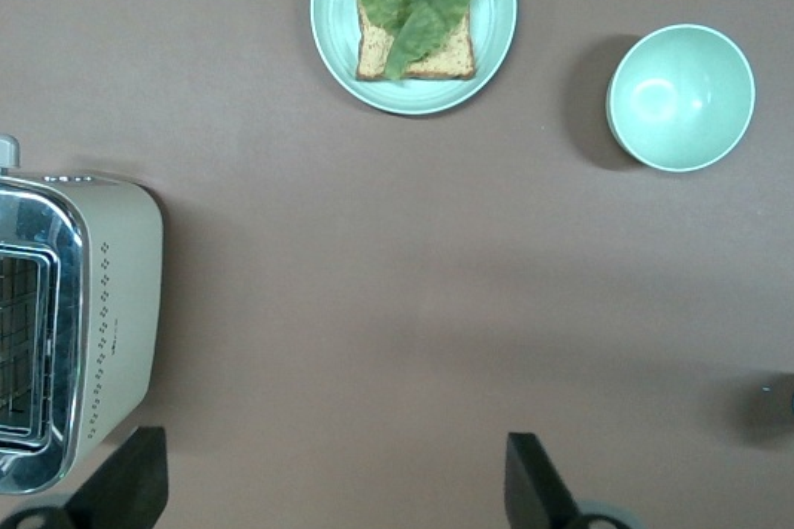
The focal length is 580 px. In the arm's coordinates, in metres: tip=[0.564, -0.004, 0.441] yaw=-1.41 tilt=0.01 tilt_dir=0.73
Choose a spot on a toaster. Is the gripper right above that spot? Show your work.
Toaster: at (57, 250)
Spot straight below the gripper: (366, 269)
Offset right in the image ≈ -0.227 m
Offset up in the image ≈ 0.042 m
Image right, in the arm's axes = (cos(yaw), sin(yaw)) = (cos(-1.41), sin(-1.41)) = (0.160, -0.987)
Image up, in the arm's axes = (-sin(yaw), cos(yaw)) = (0.987, 0.160)
Move = offset right · image right + offset up · image up = -0.227 · (0.160, -0.987) + 0.042 · (0.987, 0.160) = (0.005, 0.231) m
New position = tip + move = (0.564, -0.004) + (0.005, 0.231) = (0.569, 0.227) m
Length of the move = √(0.005² + 0.231²) = 0.231 m
Lined up (within 0.02 m)? 0.231 ≥ 0.02, so no
